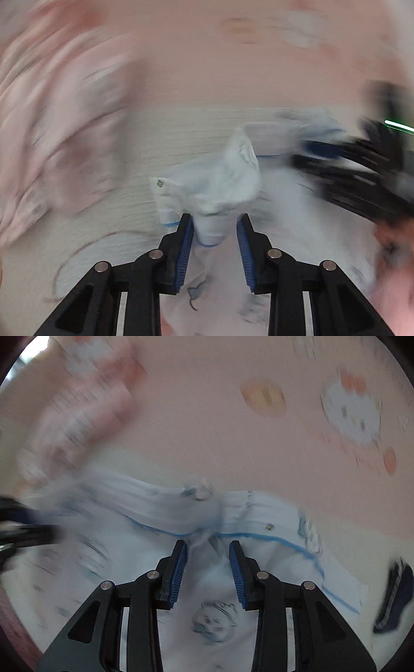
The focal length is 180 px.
If I drew a straight line from point (258, 286) to point (267, 286), how long would it be? Report lengths in centimeters. -> 0.4 cm
does point (305, 289) sit further than 9.5 cm away from the lens -> No
Depth estimate for point (257, 253), please. Report lengths in centimeters. -> 7.6 cm
how far away is point (258, 286) from the camera in this shot
Report lengths in centimeters. -> 6.1 cm
Compare the depth of point (283, 307) and point (256, 250); which is closer to the camera? -> Point (283, 307)
What distance is point (164, 284) from the camera at? Report lengths in centimeters. -> 6.1 cm
Along the viewing direction, how far away is point (267, 286)? Report lengths in centimeters. -> 6.0 cm
